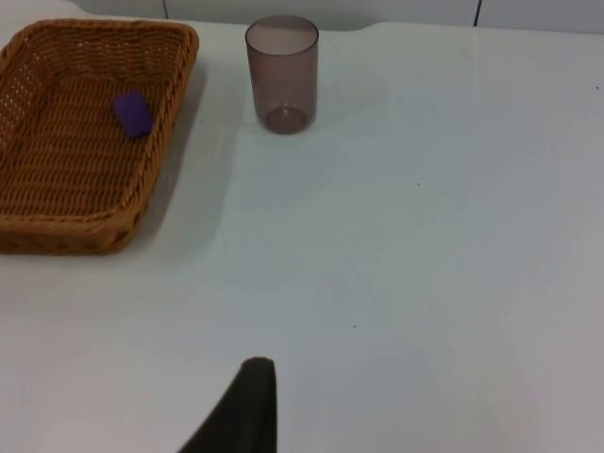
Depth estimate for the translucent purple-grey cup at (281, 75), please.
about 20.9in

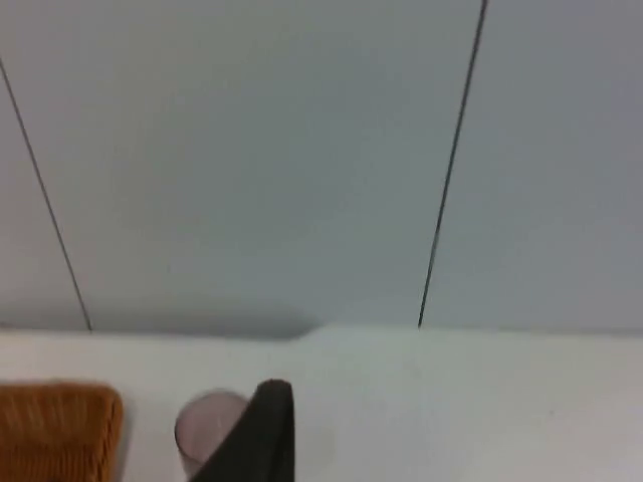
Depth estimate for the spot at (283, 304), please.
about 28.6in

